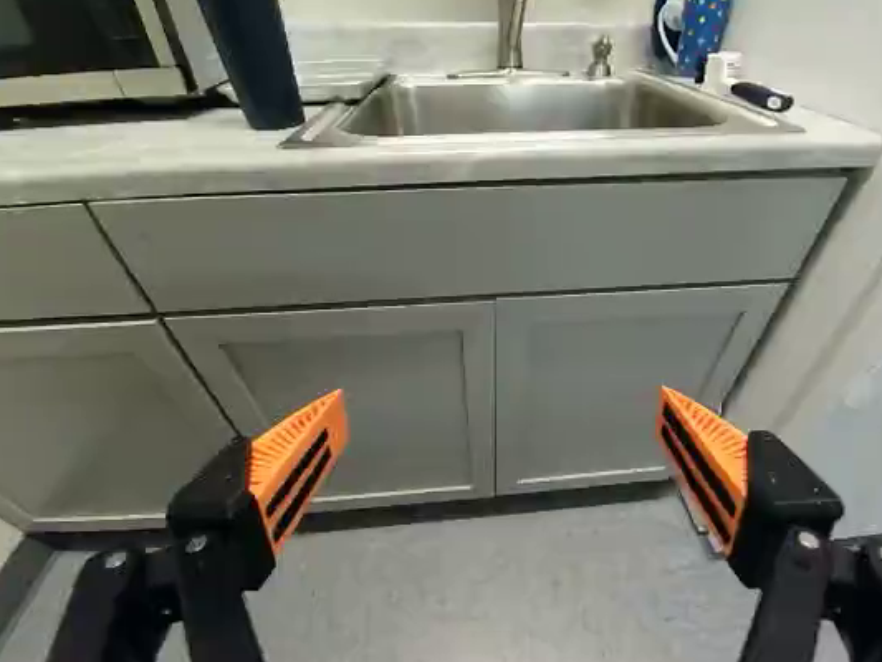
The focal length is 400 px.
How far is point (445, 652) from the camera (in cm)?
74.5
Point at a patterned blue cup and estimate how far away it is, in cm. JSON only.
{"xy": [702, 27], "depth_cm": 75.7}
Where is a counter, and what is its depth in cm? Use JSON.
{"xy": [103, 158], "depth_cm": 44.4}
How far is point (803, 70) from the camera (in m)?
0.596
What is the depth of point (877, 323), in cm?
50.9
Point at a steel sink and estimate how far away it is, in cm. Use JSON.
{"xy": [518, 105], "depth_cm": 83.4}
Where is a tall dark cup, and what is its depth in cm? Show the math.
Pixel: (250, 45)
Endpoints: (218, 52), (287, 35)
Apparent span = √((287 − 218)² + (52 − 35)²) = 71 px
Real span ≈ 8.1 cm
Depth = focal length × real span / apparent span = 400 × 8.1 / 71 = 45.6 cm
